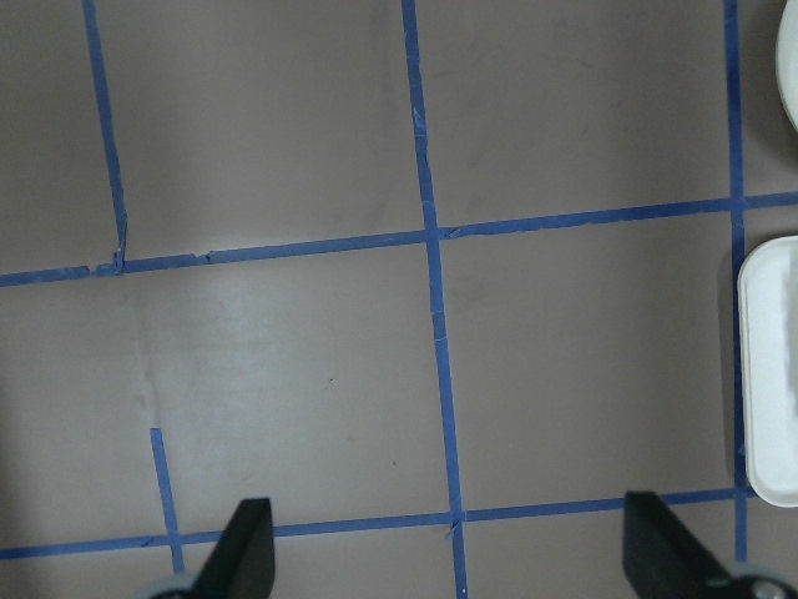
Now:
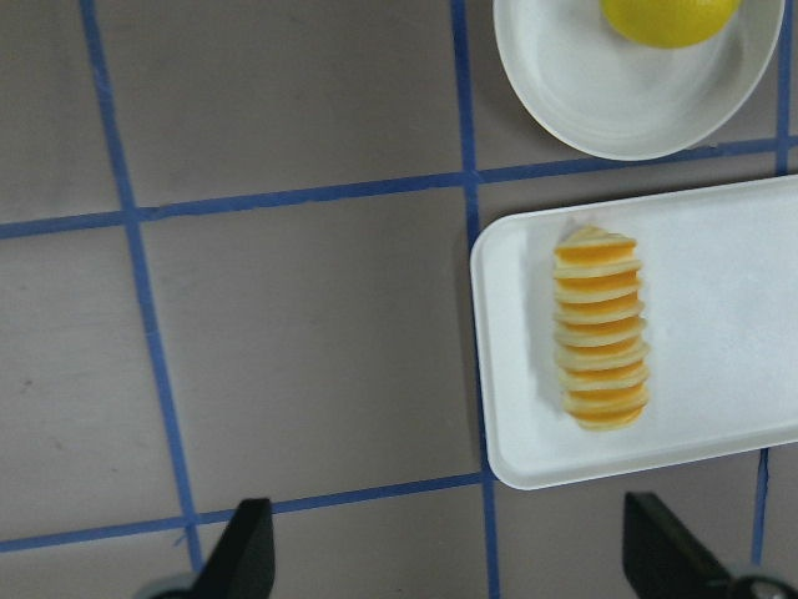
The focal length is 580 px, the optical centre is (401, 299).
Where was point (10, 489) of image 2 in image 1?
[301, 478]
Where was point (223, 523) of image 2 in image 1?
[487, 522]
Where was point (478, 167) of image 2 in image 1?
[745, 194]
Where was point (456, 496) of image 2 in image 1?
[709, 511]
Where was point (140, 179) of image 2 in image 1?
[443, 203]
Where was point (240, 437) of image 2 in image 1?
[507, 440]
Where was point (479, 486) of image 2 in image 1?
[732, 502]
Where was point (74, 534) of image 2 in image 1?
[350, 524]
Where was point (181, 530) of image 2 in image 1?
[448, 526]
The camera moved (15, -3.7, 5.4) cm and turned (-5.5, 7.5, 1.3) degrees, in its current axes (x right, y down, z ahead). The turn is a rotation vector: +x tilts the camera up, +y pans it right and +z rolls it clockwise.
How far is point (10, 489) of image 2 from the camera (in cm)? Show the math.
In image 1: (301, 478)
Lens distortion: small
With the camera's turn undone = (301, 478) rotated by (5.5, -7.5, -1.3) degrees = (228, 426)
Parallax in x = 228 - 10 = 218 px
Pixels from centre = 228 - 401 = -173 px
Depth = (focal length * move right - pixels from centre * move ahead) / parallax = (580 * 15 - (-173) * 5.4) / 218 = (8700 - (-934.2)) / 218 = 9634.2 / 218 = 44.2 cm
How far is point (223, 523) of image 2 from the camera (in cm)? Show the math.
In image 1: (487, 522)
Lens distortion: small
With the camera's turn undone = (487, 522) rotated by (5.5, -7.5, -1.3) degrees = (413, 457)
Parallax in x = 413 - 223 = 190 px
Pixels from centre = 413 - 401 = 12 px
Depth = (focal length * move right - pixels from centre * move ahead) / parallax = (580 * 15 - 12 * 5.4) / 190 = (8700 - 64.8) / 190 = 8635.2 / 190 = 45.4 cm
